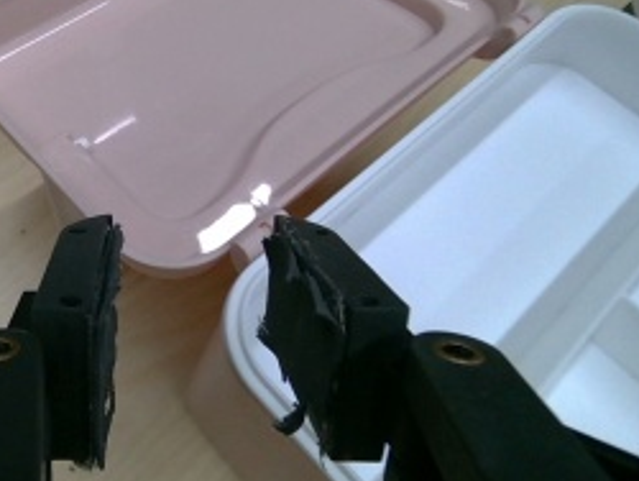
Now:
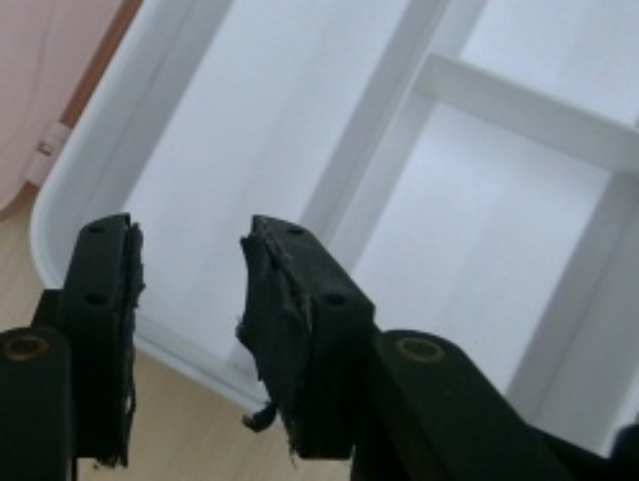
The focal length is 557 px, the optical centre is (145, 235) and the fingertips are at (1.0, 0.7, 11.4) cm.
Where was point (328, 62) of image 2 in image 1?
[505, 269]
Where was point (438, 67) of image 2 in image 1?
[620, 312]
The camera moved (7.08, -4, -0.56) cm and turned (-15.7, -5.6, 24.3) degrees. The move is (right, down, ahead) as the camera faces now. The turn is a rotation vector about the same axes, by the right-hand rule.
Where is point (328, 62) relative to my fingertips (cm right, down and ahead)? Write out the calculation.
Match in image 1: (505, 269)
Lens distortion: small
Without the rotation = (505, 269) rotated by (15.7, 5.6, -24.3) degrees = (557, -72)
Parallax in x = 557 − 328 = 229 px
Pixels from centre = 557 − 145 = 412 px
Depth = (focal length × move right − pixels from centre × move ahead) / parallax = (557 × 7.08 − 412 × (-0.56)) / 229 = (3943.56 − (-230.72)) / 229 = 4174.28 / 229 = 18.2 cm
Right of the camera = (x − centre x) × depth / focal length = (328 − 145) × 18.2 / 557 = 6.0 cm
Down from the camera = (y − centre y) × depth / focal length = (62 − 235) × 18.2 / 557 = -5.7 cm
From the fingertips = (right, down, depth) − fingertips = (6.0, -5.7, 18.2) − (1.0, 0.7, 11.4) = (5.0, -6.4, 6.8) cm
Between the fingers? no
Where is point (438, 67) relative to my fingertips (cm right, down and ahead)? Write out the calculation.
Match in image 1: (620, 312)
Lens distortion: small
Without the rotation = (620, 312) rotated by (15.7, 5.6, -24.3) degrees = (705, -85)
Parallax in x = 705 − 438 = 267 px
Pixels from centre = 705 − 145 = 560 px
Depth = (focal length × move right − pixels from centre × move ahead) / parallax = (557 × 7.08 − 560 × (-0.56)) / 267 = (3943.56 − (-313.6)) / 267 = 4257.16 / 267 = 15.9 cm
Right of the camera = (x − centre x) × depth / focal length = (438 − 145) × 15.9 / 557 = 8.4 cm
Down from the camera = (y − centre y) × depth / focal length = (67 − 235) × 15.9 / 557 = -4.8 cm
From the fingertips = (right, down, depth) − fingertips = (8.4, -4.8, 15.9) − (1.0, 0.7, 11.4) = (7.4, -5.5, 4.5) cm
Between the fingers? no
